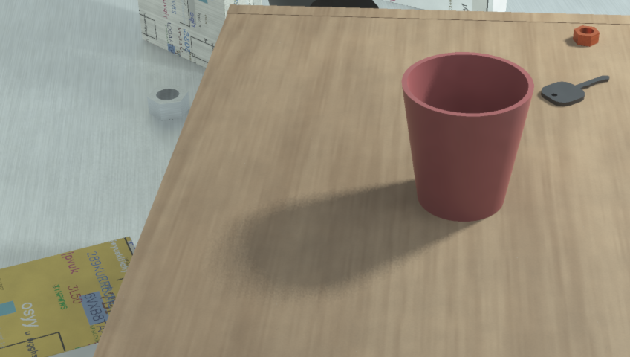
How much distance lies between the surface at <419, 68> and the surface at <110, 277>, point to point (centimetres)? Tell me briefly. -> Close to 41.8cm.
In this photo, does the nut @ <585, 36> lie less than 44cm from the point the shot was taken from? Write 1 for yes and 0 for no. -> 0
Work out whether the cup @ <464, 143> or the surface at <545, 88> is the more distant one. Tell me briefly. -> Farther: the surface at <545, 88>
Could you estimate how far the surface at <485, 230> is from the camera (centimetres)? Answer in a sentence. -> The depth is 63.8cm.
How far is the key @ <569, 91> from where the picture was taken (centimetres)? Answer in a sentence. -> It's roughly 76.0cm from the lens.
